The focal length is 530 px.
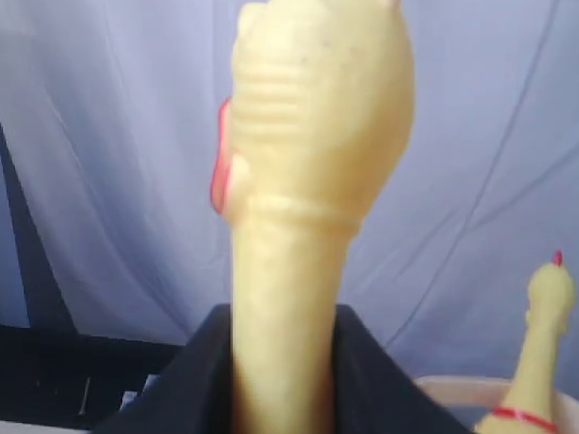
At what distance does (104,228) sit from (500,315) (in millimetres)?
493

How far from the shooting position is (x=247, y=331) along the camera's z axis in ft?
0.32

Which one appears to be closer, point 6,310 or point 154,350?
point 154,350

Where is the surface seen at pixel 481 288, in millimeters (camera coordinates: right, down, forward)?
(213, 79, 597)

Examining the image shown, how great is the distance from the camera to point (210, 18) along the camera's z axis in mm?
474

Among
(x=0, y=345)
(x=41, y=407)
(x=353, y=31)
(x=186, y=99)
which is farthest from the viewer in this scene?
(x=0, y=345)

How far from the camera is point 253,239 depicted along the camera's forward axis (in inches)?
3.81

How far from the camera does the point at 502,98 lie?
0.49 metres

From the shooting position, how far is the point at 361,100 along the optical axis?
0.301 ft

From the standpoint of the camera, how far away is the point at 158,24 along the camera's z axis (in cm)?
48.2

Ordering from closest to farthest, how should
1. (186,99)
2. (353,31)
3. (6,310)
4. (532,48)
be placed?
(353,31) → (532,48) → (186,99) → (6,310)

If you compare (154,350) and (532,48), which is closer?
(532,48)

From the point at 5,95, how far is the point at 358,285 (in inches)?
18.13

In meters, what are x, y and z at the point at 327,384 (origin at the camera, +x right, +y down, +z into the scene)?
(0.007, 0.032, 0.102)

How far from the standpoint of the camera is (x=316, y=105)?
0.09 metres

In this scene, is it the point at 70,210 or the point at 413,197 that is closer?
the point at 413,197

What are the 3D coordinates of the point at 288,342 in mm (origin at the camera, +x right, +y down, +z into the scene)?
(0, 23, 96)

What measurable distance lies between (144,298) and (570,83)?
1.884ft

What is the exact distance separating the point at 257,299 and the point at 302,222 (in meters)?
0.02

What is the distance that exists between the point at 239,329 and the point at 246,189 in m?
0.03

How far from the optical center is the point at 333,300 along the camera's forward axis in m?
0.10

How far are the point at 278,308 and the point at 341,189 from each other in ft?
0.08

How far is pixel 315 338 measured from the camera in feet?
0.32
